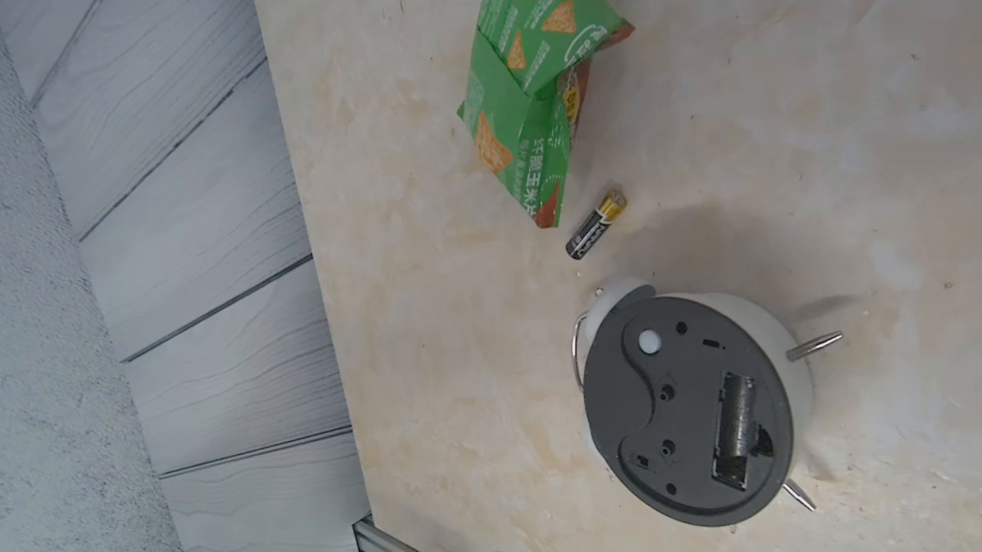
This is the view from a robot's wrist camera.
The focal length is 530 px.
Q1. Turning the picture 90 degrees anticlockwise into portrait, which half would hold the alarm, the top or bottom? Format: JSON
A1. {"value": "top"}

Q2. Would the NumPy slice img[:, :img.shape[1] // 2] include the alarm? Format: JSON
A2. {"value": "no"}

